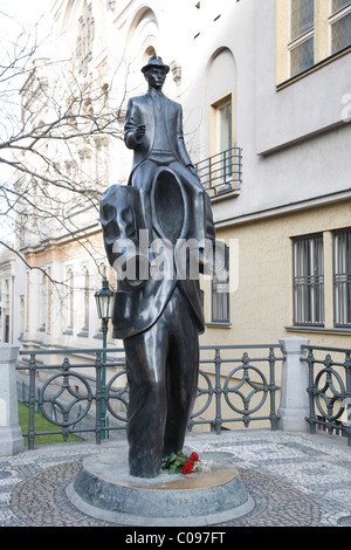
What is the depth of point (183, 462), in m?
5.06
